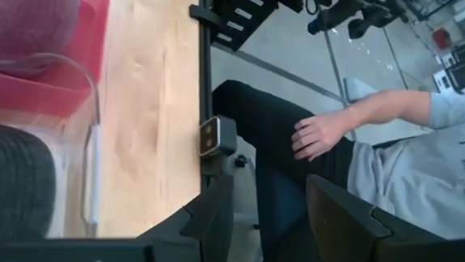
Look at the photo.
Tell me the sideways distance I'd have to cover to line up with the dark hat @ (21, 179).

21 cm to the left

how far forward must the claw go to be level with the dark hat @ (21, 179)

Approximately 10 cm

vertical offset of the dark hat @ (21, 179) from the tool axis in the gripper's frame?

5 cm down

